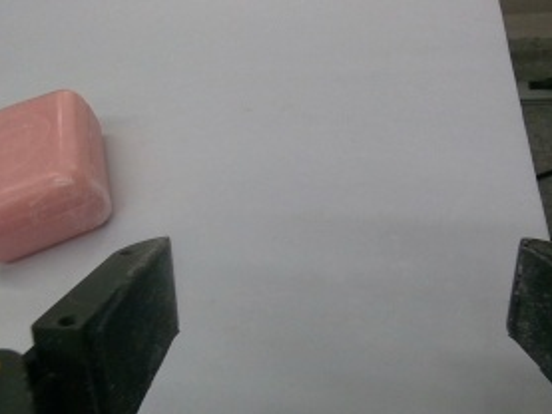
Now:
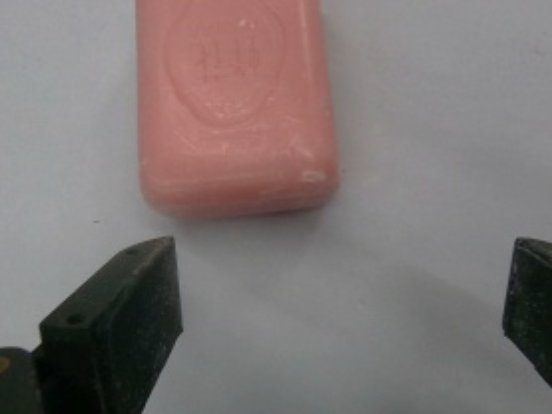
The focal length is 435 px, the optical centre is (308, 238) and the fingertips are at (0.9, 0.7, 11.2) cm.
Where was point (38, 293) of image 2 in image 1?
out of view
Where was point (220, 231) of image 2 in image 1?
[30, 268]
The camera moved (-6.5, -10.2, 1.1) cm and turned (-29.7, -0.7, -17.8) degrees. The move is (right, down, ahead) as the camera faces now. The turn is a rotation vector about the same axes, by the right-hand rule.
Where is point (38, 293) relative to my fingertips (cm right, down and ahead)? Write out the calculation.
Match in image 1: out of view, so can't triangulate
Depth by eye ≈ 13.4 cm
Right of the camera = (x − centre x) × depth / focal length = (38 − 308) × 13.4 / 435 = -8.3 cm
Down from the camera = (y − centre y) × depth / focal length = (293 − 238) × 13.4 / 435 = 1.7 cm
Offset = (right, down, depth) − fingertips = (-8.3, 1.7, 13.4) − (0.9, 0.7, 11.2) = (-9.2, 1.0, 2.2) cm
Between the fingers? no
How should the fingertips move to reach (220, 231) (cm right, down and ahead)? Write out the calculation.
Match in image 1: (30, 268)
Lens distortion: small
With the camera's turn undone = (30, 268) rotated by (29.7, 0.7, 17.8) degrees = (35, -74)
Parallax in y = -74 − 231 = -305 px
Pixels from centre = -74 − 238 = -312 px
Depth = (focal length × move down − pixels from centre × move ahead) / parallax = (435 × (-10.2) − (-312) × 1.1) / (-305) = (-4437 − (-343.2)) / (-305) = -4093.8 / (-305) = 13.4 cm
Right of the camera = (x − centre x) × depth / focal length = (220 − 308) × 13.4 / 435 = -2.7 cm
Down from the camera = (y − centre y) × depth / focal length = (231 − 238) × 13.4 / 435 = -0.2 cm
Offset = (right, down, depth) − fingertips = (-2.7, -0.2, 13.4) − (0.9, 0.7, 11.2) = (-3.6, -0.9, 2.2) cm
Between the fingers? no
